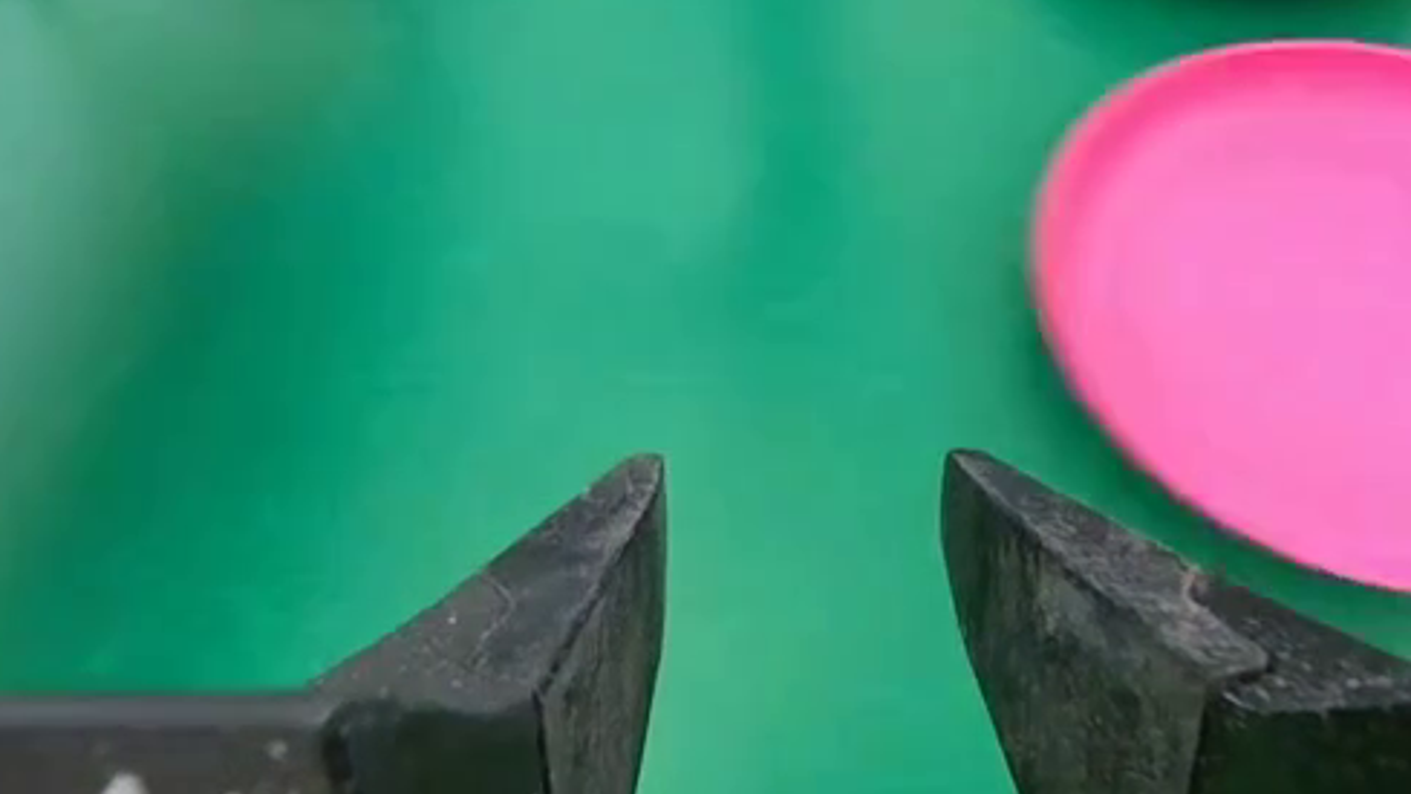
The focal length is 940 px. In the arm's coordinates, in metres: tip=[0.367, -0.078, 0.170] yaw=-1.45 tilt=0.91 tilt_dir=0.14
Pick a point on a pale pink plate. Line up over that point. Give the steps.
Pale pink plate: pixel (1337, 232)
Where the gripper would land: (784, 734)
Gap right in the picture ≈ 0.196 m
Gap up in the picture ≈ 0.155 m
Picture right, in the arm's axes = (cos(yaw), sin(yaw)) = (cos(-1.45), sin(-1.45)) = (0.121, -0.993)
Picture up, in the arm's axes = (-sin(yaw), cos(yaw)) = (0.993, 0.121)
Move = gap right × picture right + gap up × picture up = 0.196 × (0.121, -0.993) + 0.155 × (0.993, 0.121) = (0.178, -0.176) m
Goal = tip + move = (0.367, -0.078) + (0.178, -0.176) = (0.545, -0.254) m
Length of the move = √(0.178² + (-0.176)²) = 0.250 m
Lined up to begin with (within 0.02 m)? 0.250 ≥ 0.02, so no
